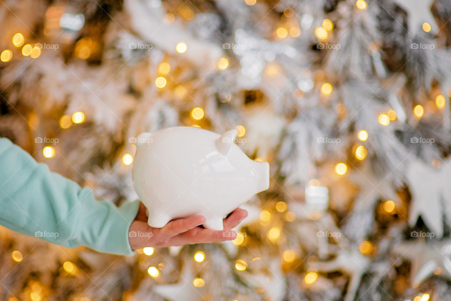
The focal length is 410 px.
How far should the jaws open to grab the white ceramic piggy bank?
A) 2.2 inches
B) 4.6 inches
C) 0.5 inches
D) 1.0 inches

B)

How long is the white ceramic piggy bank?
A) 15.8 inches
B) 7.3 inches

B)

Let me know the depth of the white ceramic piggy bank.
A) 21.1 inches
B) 10.3 inches
C) 14.7 inches

A)

